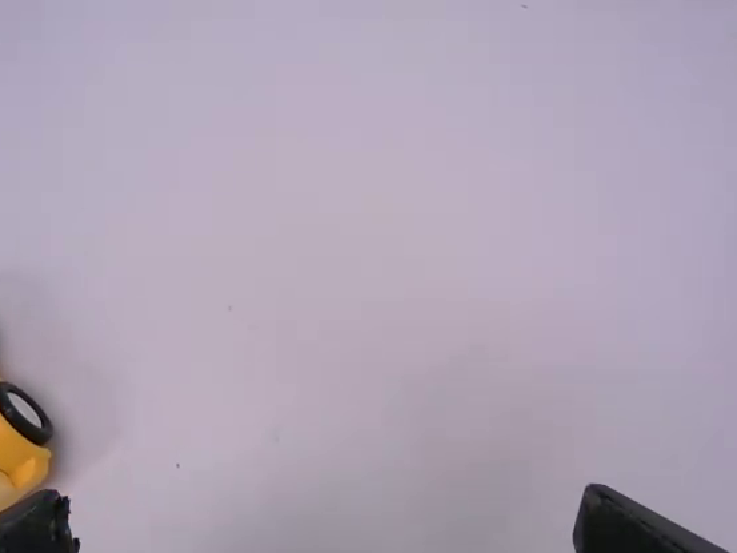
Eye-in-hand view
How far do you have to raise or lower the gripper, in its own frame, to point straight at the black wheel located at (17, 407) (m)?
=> For the arm to point straight at the black wheel located at (17, 407), its up/down shift in gripper coordinates is 0.030 meters down.
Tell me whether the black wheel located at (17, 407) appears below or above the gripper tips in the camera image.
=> The black wheel located at (17, 407) appears above the gripper tips in the camera image.
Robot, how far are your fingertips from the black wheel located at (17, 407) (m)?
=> The distance from the fingertips to the black wheel located at (17, 407) is 0.134 meters.
